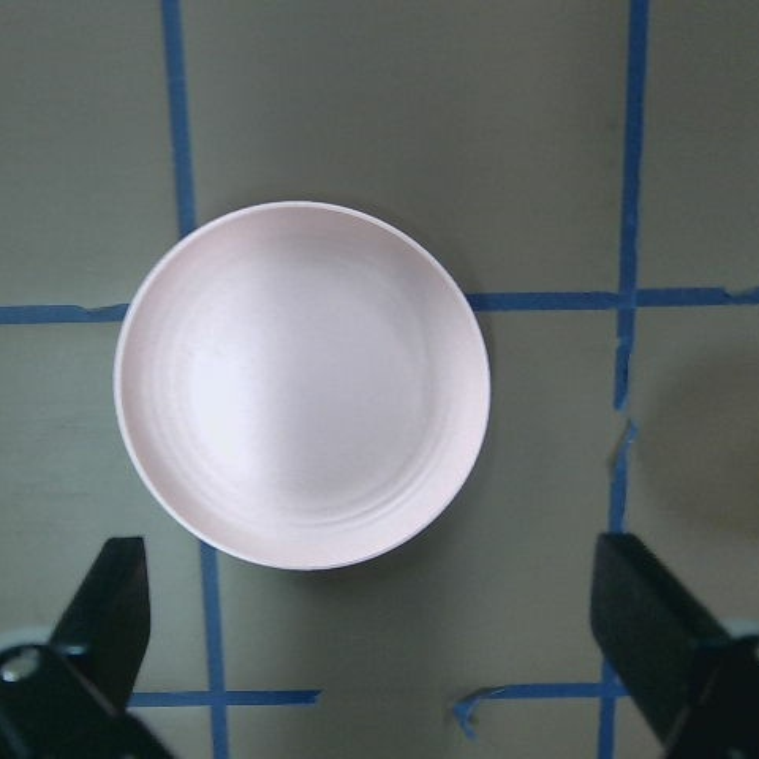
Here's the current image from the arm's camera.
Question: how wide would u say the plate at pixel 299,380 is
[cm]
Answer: Approx. 19.6 centimeters

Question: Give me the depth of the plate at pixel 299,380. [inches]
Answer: Approx. 16.1 inches

